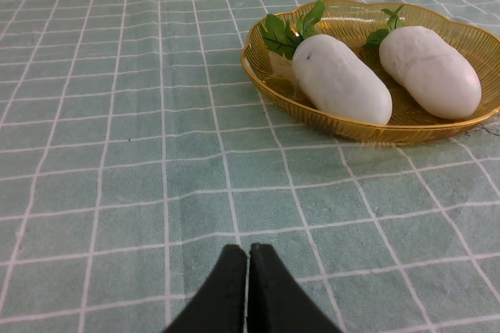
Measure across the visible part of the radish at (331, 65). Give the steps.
Actual span ≈ 5.2 cm
Endpoints: (301, 88), (351, 51)
Span in pixels = √((351 - 301)² + (88 - 51)²) = 62 px
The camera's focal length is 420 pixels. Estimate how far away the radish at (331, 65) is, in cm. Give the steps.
Distance = focal length × actual span / span in pixels = 420 × 5.2 / 62 = 35.2 cm
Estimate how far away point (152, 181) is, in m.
0.310
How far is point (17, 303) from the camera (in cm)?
23.7
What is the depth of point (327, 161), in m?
0.327
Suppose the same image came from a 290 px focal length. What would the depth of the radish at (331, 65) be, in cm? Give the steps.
Distance = focal length × actual span / span in pixels = 290 × 5.2 / 62 = 24.3 cm
